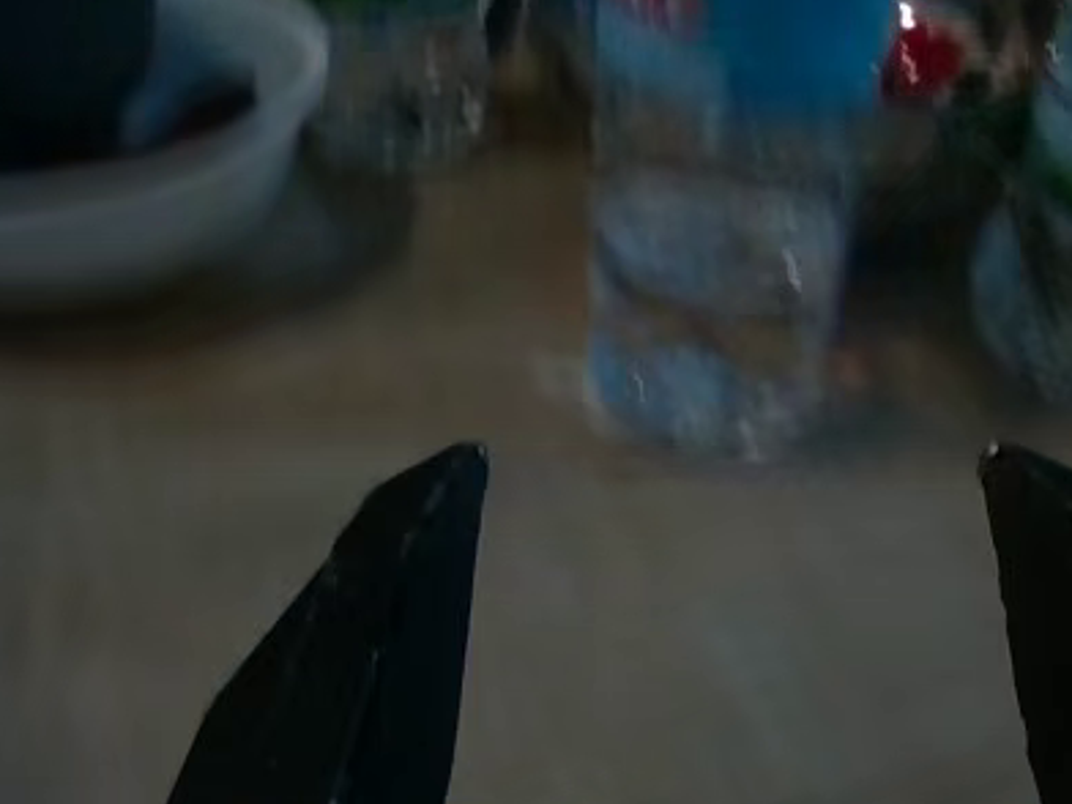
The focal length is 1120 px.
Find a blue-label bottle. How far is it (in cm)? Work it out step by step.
Pixel: (739, 113)
Endpoints: (594, 47), (875, 87)
Size in the image = sqrt((875 - 594)^2 + (87 - 47)^2) = 284 px
Actual size ≈ 6.0 cm
Depth = focal length * actual size / size in the image = 1120 * 6.0 / 284 = 23.7 cm
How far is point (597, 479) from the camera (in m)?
0.28
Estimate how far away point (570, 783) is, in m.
0.21
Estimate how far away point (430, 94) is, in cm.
38.4
